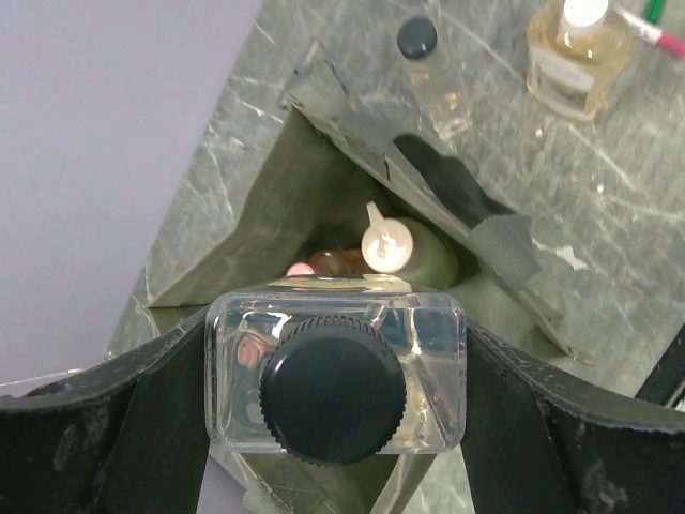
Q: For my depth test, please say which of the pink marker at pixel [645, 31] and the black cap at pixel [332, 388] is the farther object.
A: The pink marker.
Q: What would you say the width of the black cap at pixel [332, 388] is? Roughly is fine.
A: 3 cm.
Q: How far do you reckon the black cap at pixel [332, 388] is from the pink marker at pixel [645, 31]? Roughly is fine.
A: 56 cm.
